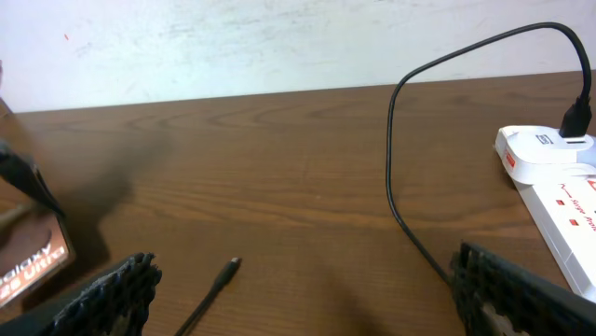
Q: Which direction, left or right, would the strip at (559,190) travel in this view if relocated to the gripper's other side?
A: Left
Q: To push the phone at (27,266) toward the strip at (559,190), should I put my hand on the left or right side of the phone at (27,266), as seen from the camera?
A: Left
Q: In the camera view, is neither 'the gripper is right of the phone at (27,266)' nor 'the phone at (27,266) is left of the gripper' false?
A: Yes
